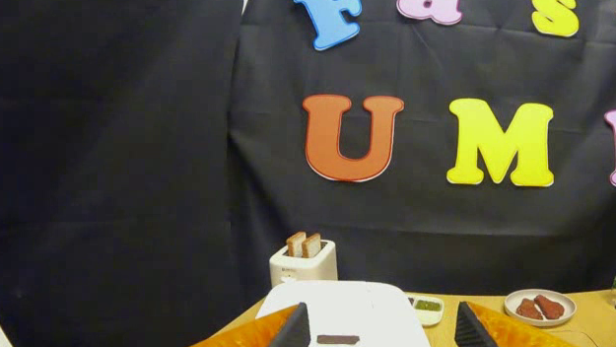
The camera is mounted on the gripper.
Operator: Between the point at [435, 263] and the small dish @ [427, 307], what's closest to the camera?
Robot: small dish @ [427, 307]
Operator: which is deeper the point at [142, 80] or the plate @ [541, 307]
Robot: point at [142, 80]
Operator: what is distance of the toaster @ [303, 261] to the camera
Report lengths in inches.
Robot: 26.8
